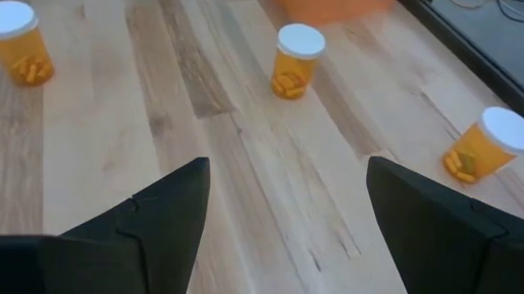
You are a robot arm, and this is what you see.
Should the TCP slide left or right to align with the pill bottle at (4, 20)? left
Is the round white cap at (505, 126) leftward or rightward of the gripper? right
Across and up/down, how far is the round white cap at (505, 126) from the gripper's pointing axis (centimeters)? 19.7 to the right; 5.2 down
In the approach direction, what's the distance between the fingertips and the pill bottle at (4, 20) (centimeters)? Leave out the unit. 18.3
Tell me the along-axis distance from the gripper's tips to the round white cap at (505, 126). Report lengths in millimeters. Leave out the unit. 157
